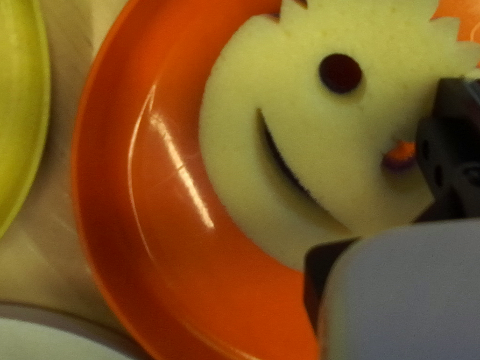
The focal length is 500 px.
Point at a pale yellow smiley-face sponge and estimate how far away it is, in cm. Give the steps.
Pixel: (271, 107)
Edge pixels: (219, 196), (457, 28)
Size in pixels = sqrt((457 - 219)^2 + (196 - 28)^2) = 291 px
Physical size ≈ 9.4 cm
Distance = focal length * physical size / size in pixels = 500 * 9.4 / 291 = 16.2 cm
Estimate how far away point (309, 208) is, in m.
0.17
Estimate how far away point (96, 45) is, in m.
0.20
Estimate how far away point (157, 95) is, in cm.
20.9
